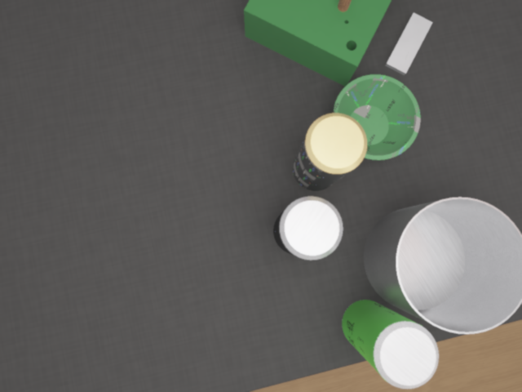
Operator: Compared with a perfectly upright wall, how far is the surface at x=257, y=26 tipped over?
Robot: 0°
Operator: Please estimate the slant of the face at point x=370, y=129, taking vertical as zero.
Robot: 90°
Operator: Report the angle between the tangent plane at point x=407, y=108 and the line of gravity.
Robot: 27°
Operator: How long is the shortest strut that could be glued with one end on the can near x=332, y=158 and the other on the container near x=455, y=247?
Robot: 6.8 centimeters
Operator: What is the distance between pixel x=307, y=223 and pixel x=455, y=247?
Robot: 22.8 centimeters
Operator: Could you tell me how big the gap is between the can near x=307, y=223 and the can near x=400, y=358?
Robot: 7.5 centimeters
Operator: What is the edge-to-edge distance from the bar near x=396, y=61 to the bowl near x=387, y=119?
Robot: 3.9 centimeters
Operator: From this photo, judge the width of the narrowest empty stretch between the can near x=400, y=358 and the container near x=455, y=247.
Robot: 0.7 centimeters
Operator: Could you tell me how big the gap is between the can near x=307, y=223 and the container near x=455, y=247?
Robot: 5.3 centimeters
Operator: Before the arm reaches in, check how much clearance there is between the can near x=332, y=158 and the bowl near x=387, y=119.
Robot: 0.7 centimeters
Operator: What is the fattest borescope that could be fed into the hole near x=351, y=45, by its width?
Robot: 1.1 centimeters
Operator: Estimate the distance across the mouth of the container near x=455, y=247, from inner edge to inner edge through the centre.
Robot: 11.5 centimeters
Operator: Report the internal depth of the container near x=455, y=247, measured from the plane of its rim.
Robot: 11.1 centimeters
